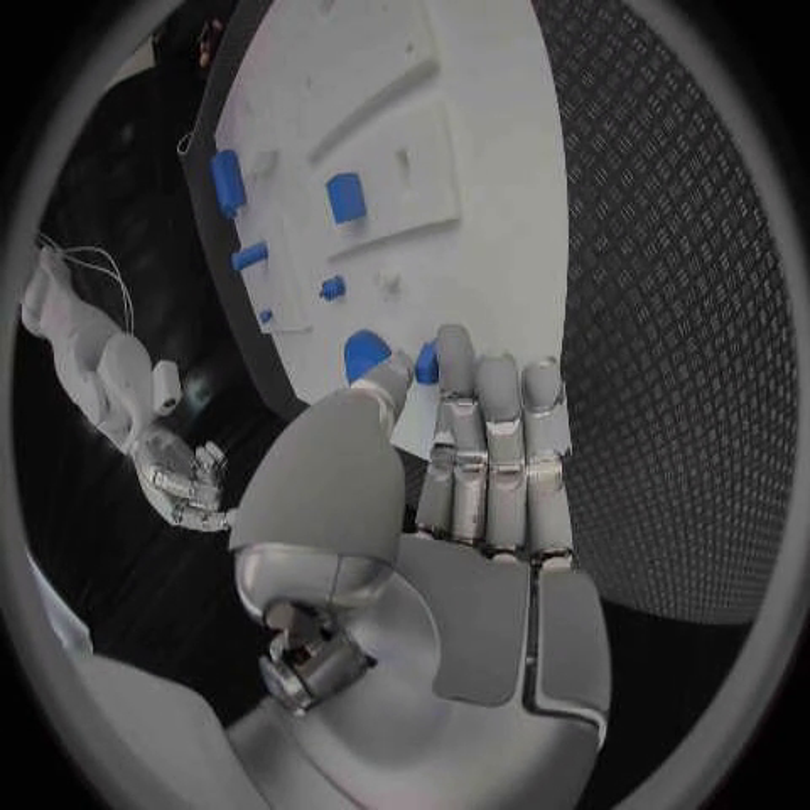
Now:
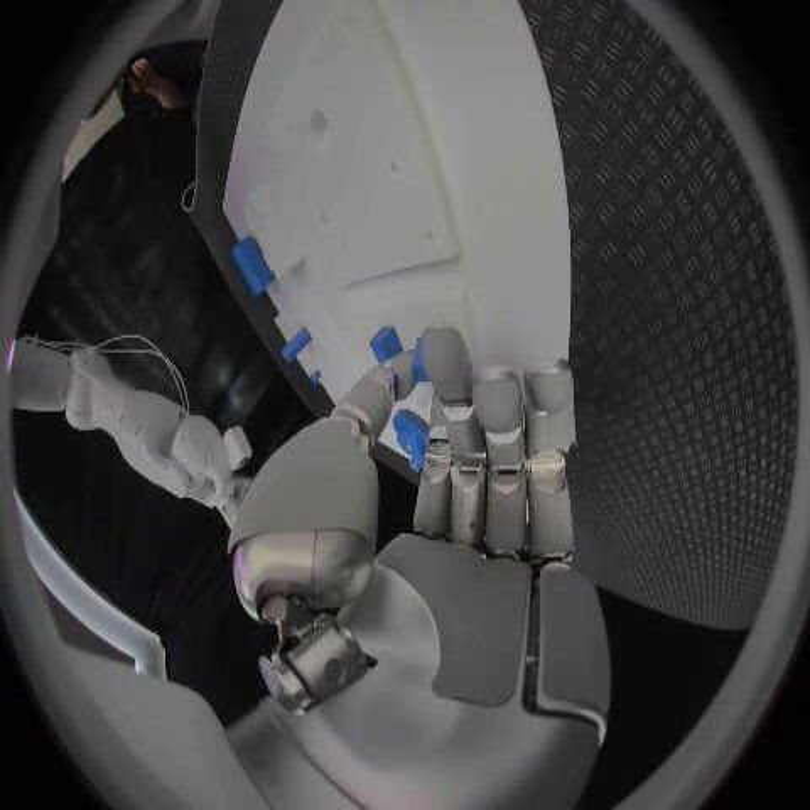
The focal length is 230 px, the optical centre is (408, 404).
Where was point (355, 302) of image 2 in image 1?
[321, 179]
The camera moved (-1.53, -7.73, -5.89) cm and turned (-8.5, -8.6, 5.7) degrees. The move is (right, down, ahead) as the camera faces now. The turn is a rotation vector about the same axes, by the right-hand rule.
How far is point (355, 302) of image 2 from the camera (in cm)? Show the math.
Same point in image 1: (321, 179)
Lens distortion: too large to triangulate
Depth ~ 17.8 cm
